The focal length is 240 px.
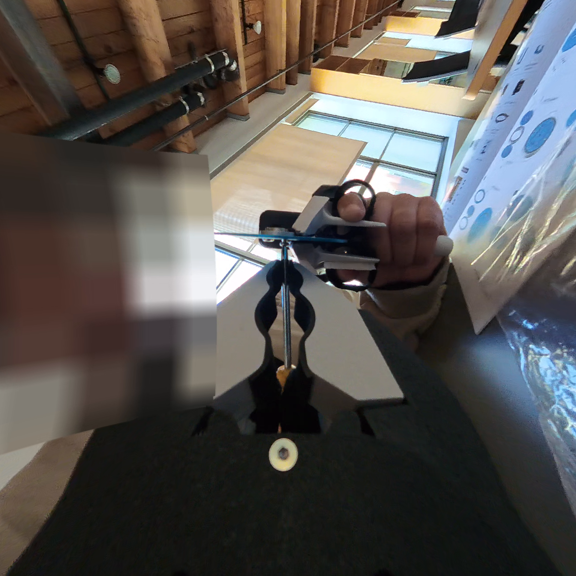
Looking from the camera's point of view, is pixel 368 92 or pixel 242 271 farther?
pixel 368 92

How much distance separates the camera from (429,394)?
6.5cm

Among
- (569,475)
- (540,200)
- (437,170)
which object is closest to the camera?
(569,475)

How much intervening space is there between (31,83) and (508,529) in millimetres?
2721

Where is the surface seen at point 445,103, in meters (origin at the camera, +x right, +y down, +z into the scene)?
(2.329, -2.723, 3.570)

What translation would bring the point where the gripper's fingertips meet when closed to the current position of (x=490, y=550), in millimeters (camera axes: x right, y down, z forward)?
(33, 57, -114)

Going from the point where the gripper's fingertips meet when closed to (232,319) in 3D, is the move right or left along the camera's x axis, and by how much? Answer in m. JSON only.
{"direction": "left", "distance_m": 0.020}

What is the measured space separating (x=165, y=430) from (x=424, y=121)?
16.788ft

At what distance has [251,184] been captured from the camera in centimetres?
275.3

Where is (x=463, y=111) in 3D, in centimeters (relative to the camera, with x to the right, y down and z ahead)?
(258.9, -259.8, 356.2)

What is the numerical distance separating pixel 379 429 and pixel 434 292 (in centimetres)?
26.0

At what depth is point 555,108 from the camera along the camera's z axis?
7.94 inches

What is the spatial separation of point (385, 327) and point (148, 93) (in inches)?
109.27

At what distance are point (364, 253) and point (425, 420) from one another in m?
0.163

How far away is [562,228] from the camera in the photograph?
0.143 metres

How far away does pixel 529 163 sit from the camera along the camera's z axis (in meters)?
0.209

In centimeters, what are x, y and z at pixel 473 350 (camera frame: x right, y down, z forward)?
(14.1, 4.8, 18.4)

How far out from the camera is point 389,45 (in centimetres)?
454.2

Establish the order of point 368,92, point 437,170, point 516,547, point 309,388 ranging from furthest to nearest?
point 368,92, point 437,170, point 309,388, point 516,547

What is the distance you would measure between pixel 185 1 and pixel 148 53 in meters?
0.861

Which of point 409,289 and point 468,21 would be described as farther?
point 468,21

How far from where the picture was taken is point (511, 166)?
23.9 cm

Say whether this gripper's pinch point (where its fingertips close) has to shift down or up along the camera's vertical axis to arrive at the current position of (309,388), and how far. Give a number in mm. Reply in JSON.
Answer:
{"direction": "down", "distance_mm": 45}

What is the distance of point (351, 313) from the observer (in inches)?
3.66

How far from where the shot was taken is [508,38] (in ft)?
2.083

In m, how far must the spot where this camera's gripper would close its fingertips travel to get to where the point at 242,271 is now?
2.276

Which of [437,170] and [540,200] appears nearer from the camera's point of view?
[540,200]
